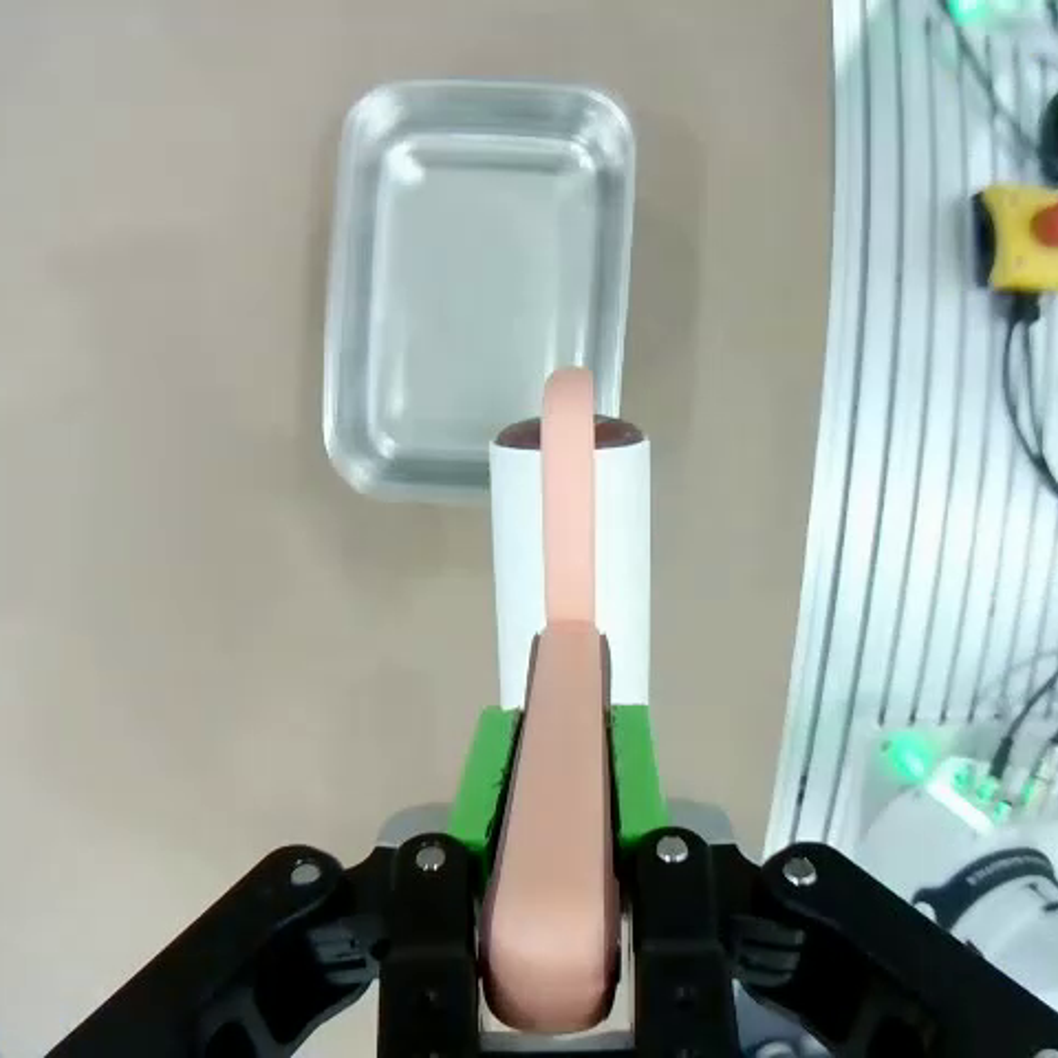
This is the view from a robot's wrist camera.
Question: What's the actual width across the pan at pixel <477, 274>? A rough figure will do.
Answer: 13 cm.

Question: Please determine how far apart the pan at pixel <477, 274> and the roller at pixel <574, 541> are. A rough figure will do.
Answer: 21 cm.

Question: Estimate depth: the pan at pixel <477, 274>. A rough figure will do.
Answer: 34 cm.

